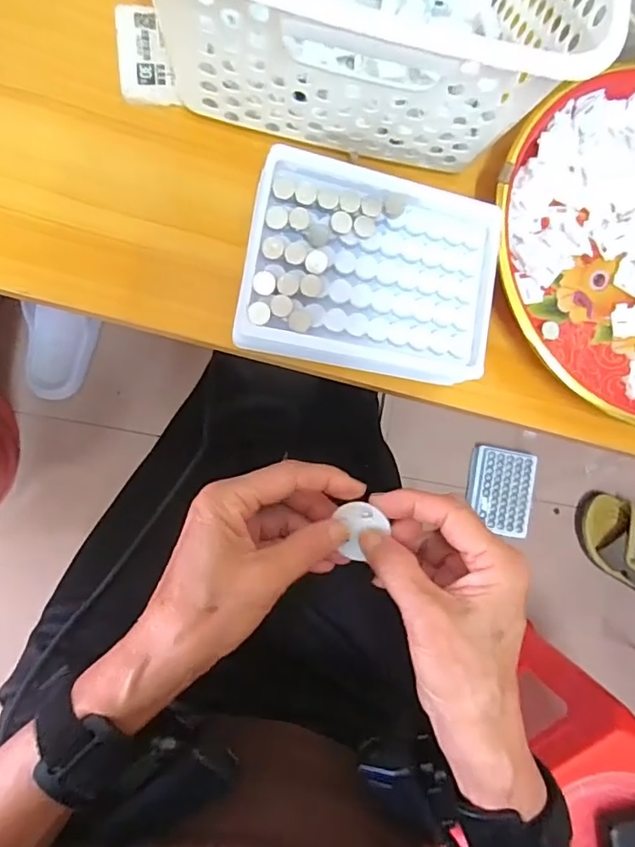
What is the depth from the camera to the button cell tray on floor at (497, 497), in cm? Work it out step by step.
Edges: (508, 448), (495, 534)
Real span parallel to the image plane ≈ 13.7 cm
Apparent span = √((508 − 495)² + (534 − 448)²) = 87 px
Focal length ≈ 530 px
Depth = focal length × real span / apparent span = 530 × 13.7 / 87 = 83.5 cm
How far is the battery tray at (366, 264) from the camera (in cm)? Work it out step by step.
Edges: (247, 243), (493, 289)
Real span parallel to the image plane ≈ 13.7 cm
Apparent span = √((493 − 247)² + (289 − 243)²) = 250 px
Depth = focal length × real span / apparent span = 530 × 13.7 / 250 = 29.0 cm
